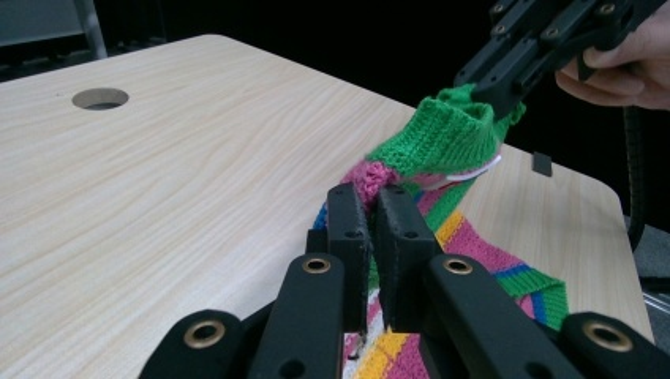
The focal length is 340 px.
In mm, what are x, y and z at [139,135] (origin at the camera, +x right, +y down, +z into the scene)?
(-179, -50, 313)

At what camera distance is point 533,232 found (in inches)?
11.88

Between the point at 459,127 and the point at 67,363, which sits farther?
the point at 67,363

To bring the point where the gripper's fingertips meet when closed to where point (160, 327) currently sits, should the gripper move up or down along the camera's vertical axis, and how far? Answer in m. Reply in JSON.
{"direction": "down", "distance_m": 0.069}

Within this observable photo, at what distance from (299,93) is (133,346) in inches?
12.83

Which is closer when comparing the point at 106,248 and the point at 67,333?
the point at 67,333

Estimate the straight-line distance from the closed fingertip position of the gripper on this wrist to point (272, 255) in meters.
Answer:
0.14

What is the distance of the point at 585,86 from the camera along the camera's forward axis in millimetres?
224

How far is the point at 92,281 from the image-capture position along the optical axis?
201 mm

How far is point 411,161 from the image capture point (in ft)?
0.43

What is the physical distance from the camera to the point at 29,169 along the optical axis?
259 mm

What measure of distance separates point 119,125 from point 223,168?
11.5cm

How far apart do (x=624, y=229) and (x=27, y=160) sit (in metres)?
0.53

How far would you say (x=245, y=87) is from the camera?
418mm

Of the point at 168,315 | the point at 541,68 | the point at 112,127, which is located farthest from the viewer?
the point at 112,127

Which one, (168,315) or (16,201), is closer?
(168,315)

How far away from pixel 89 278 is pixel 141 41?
1.96 metres

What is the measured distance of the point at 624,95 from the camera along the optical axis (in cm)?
21.3

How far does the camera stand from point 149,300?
19.8 cm

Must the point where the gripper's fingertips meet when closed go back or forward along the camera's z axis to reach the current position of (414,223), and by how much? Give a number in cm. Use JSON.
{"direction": "back", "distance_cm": 2.9}

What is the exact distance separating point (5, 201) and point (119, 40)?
72.95 inches

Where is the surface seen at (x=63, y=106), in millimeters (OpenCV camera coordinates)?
(-261, -80, 328)

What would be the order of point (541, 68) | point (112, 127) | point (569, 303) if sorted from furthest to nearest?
point (112, 127)
point (569, 303)
point (541, 68)

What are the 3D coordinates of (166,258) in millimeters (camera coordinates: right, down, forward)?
(-109, 44, 222)

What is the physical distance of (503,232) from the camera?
0.30 metres

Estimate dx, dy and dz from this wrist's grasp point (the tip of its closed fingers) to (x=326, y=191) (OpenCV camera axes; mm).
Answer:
(-17, -6, 184)

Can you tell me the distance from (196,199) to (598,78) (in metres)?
0.28
